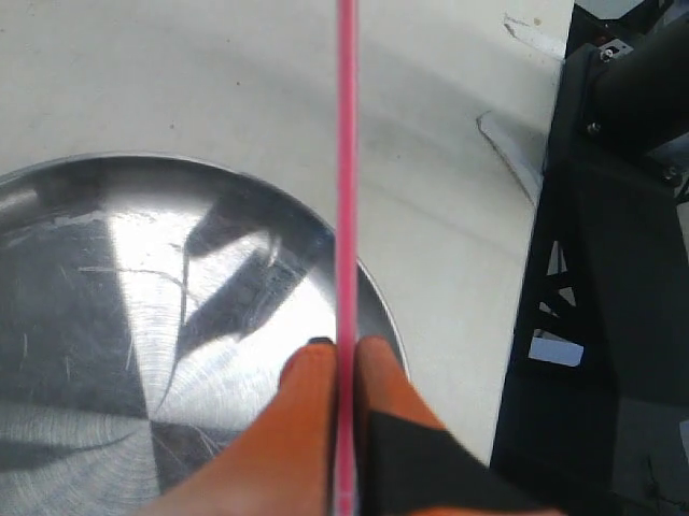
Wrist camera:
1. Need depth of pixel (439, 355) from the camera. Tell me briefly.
Seen from the camera, pixel (439, 355) lies at a depth of 12.1 in.
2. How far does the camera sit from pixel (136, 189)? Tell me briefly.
The distance between the lens and pixel (136, 189) is 10.6 in.
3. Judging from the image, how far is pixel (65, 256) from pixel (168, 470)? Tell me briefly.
The real-world distance between pixel (65, 256) and pixel (168, 470) is approximately 4.4 in.
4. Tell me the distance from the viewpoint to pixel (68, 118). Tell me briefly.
Along the camera's viewing axis, pixel (68, 118) is 11.0 in out.
